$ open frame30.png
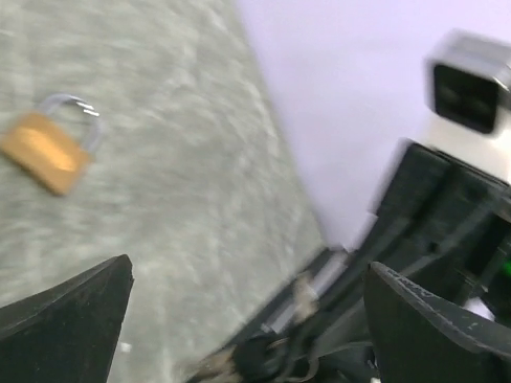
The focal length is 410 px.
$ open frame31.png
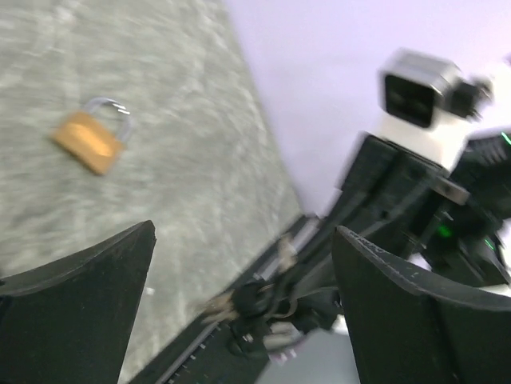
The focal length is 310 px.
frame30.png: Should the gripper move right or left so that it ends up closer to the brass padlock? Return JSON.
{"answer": "left"}
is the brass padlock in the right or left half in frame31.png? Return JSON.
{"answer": "left"}
